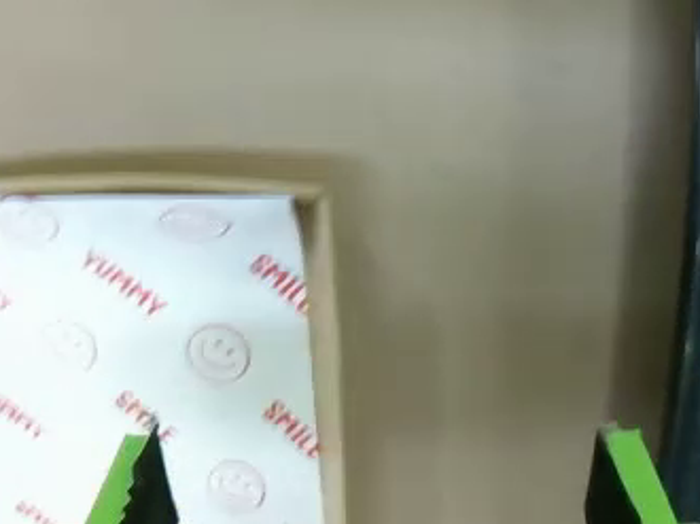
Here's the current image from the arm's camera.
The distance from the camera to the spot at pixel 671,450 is 19.3 cm.
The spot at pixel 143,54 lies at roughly 19.1 cm from the camera.
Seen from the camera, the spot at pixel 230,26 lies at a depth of 18.7 cm.
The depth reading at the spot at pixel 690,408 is 19.4 cm.
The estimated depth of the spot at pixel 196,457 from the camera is 22.1 cm.
